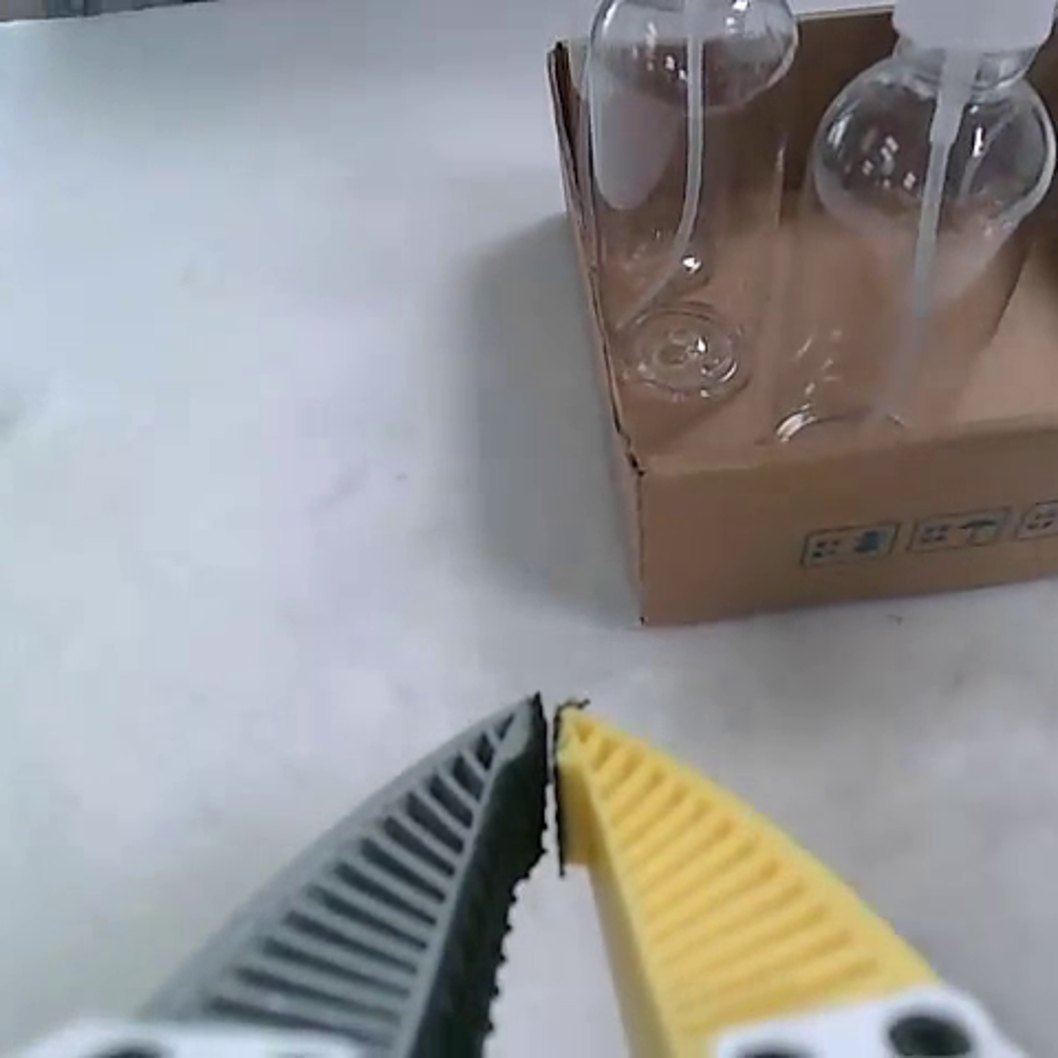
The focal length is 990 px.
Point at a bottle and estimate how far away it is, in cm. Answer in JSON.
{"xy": [933, 155], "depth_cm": 16.2}
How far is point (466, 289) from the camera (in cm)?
29.5
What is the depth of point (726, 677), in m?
0.215
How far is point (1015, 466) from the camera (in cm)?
18.6
